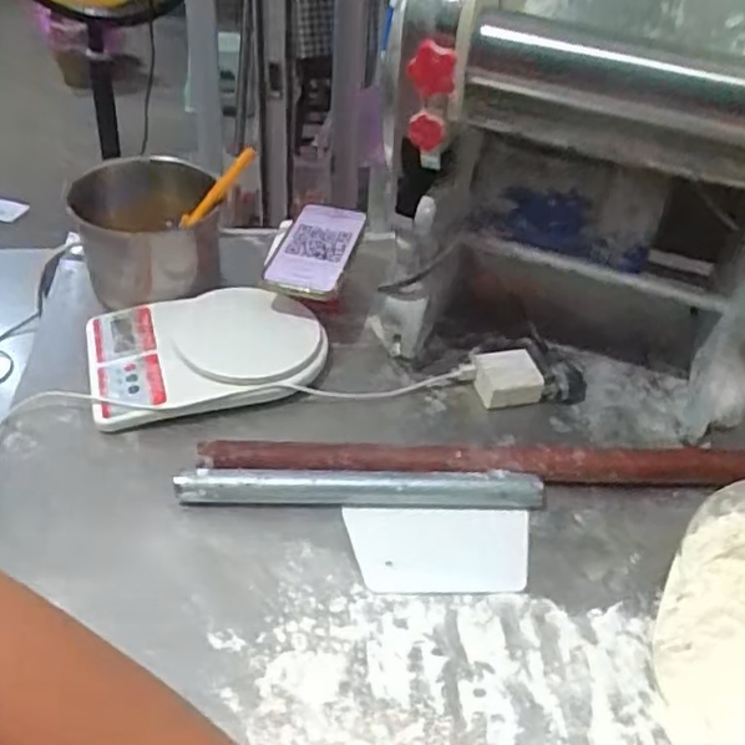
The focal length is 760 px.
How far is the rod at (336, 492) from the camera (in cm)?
61.6
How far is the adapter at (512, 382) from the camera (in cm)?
72.8
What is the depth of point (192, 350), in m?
0.71
